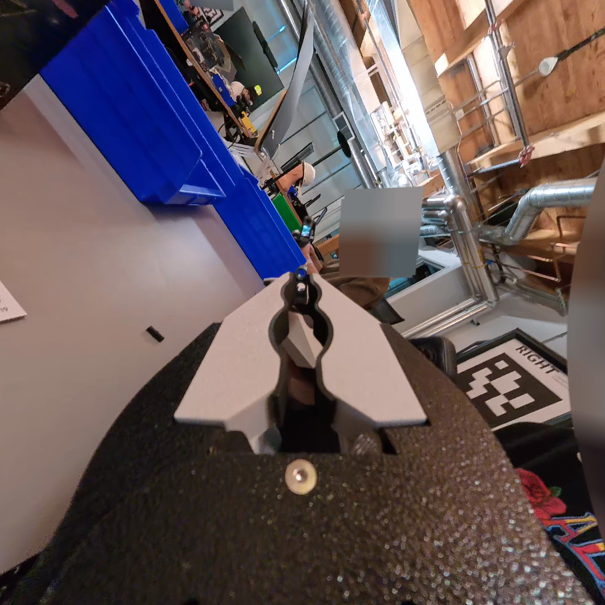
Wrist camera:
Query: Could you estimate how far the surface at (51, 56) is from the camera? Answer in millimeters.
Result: ~188 millimeters
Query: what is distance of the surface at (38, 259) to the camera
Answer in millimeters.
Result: ~171 millimeters
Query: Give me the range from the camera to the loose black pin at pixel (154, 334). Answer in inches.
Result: ~8.7 inches
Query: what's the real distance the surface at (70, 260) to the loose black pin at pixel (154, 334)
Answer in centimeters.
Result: ~8.1 centimeters
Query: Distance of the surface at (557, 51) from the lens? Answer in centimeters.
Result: ~219.0 centimeters
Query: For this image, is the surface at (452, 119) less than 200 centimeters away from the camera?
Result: no
